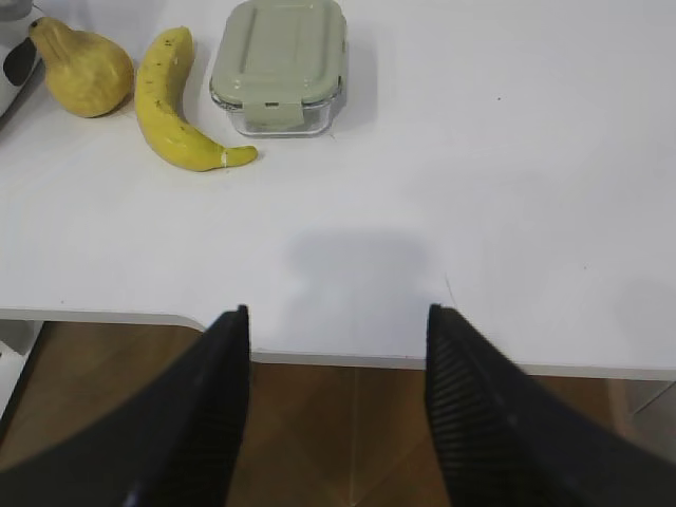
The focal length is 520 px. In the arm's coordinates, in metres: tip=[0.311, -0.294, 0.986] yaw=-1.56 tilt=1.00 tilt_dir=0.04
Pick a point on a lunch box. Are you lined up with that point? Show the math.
Lunch box: at (281, 66)
Going straight down, the gripper lands at: (346, 476)
Offset right in the picture ≈ -0.044 m
Offset up in the picture ≈ 0.290 m
Picture right, in the arm's axes = (cos(yaw), sin(yaw)) = (cos(-1.56), sin(-1.56)) = (0.011, -1.000)
Picture up, in the arm's axes = (-sin(yaw), cos(yaw)) = (1.000, 0.011)
Move = offset right × picture right + offset up × picture up = -0.044 × (0.011, -1.000) + 0.290 × (1.000, 0.011) = (0.290, 0.047) m
New position = tip + move = (0.311, -0.294) + (0.290, 0.047) = (0.601, -0.247) m
Length of the move = √(0.290² + 0.047²) = 0.294 m
Lined up (within 0.02 m)? 0.294 ≥ 0.02, so no
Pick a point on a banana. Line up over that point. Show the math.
Banana: at (174, 105)
Going straight down, the gripper lands at: (346, 476)
Offset right in the picture ≈ -0.141 m
Offset up in the picture ≈ 0.297 m
Picture right, in the arm's axes = (cos(yaw), sin(yaw)) = (cos(-1.56), sin(-1.56)) = (0.011, -1.000)
Picture up, in the arm's axes = (-sin(yaw), cos(yaw)) = (1.000, 0.011)
Move = offset right × picture right + offset up × picture up = -0.141 × (0.011, -1.000) + 0.297 × (1.000, 0.011) = (0.295, 0.144) m
New position = tip + move = (0.311, -0.294) + (0.295, 0.144) = (0.606, -0.150) m
Length of the move = √(0.295² + 0.144²) = 0.328 m
Already lined up (within 0.02 m)? 0.328 ≥ 0.02, so no
